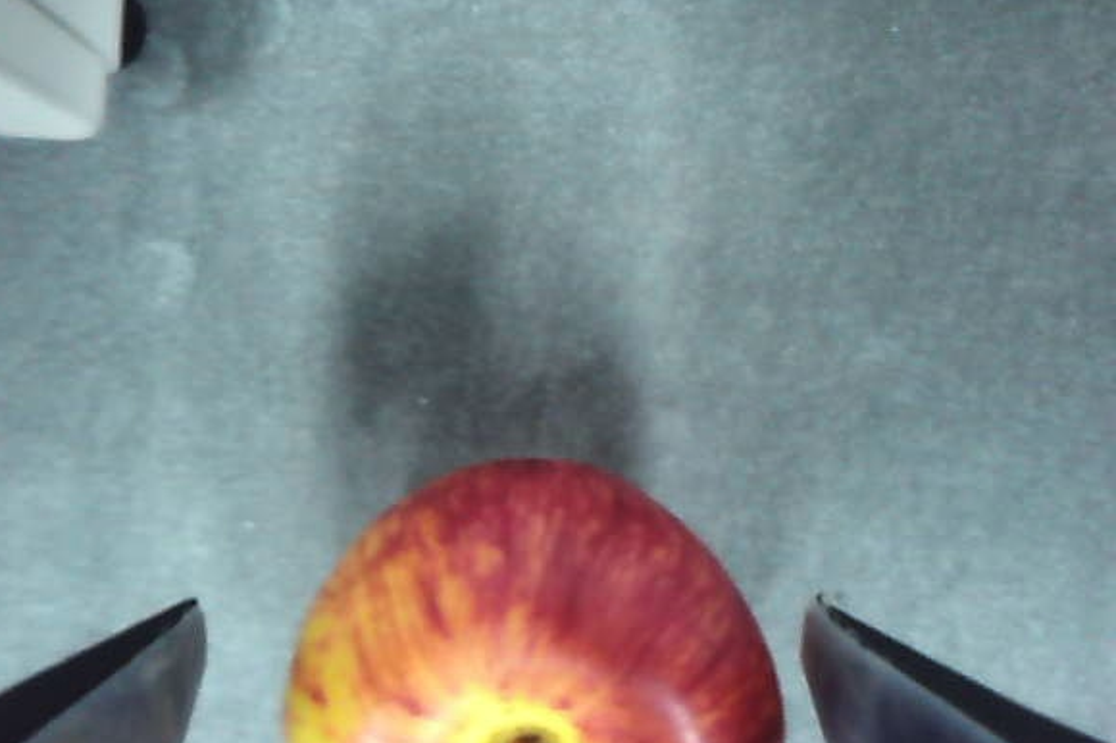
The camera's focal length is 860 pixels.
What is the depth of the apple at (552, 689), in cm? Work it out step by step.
Real size: about 6.9 cm
Opposite edges: (287, 689), (778, 689)
Size in pixels = 778 - 287 = 491 px
Depth = focal length * real size / size in pixels = 860 * 6.9 / 491 = 12.1 cm
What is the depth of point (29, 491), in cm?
18.3
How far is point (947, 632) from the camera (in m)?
0.175
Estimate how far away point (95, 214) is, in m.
0.180
